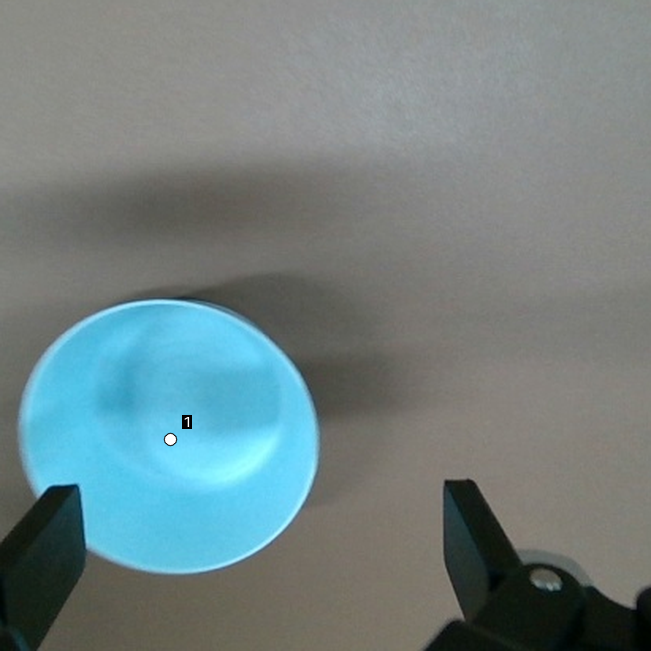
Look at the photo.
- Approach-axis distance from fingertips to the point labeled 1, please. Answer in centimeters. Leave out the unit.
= 13.5
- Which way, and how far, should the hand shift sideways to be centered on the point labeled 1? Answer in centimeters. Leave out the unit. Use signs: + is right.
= -5.4
